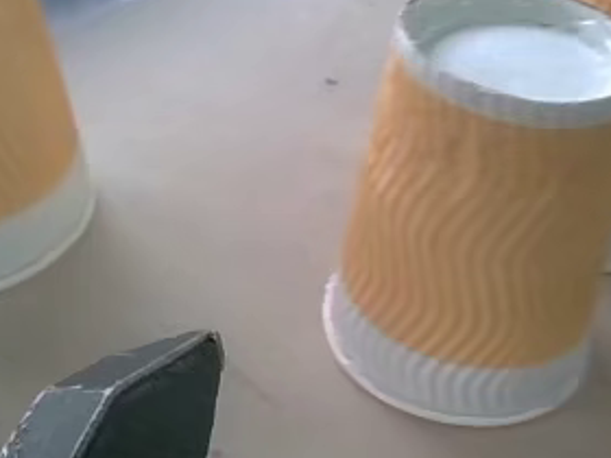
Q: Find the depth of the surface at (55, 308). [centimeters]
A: I'd estimate 22.6 cm.
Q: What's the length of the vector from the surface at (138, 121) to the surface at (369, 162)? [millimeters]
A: I get 122 mm.
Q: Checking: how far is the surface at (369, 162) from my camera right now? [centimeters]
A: It's about 19.6 cm away.
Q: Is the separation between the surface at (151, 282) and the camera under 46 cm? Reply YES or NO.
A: YES
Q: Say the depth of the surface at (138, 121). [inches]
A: About 11.7 in.
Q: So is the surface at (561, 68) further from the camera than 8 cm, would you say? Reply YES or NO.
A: YES
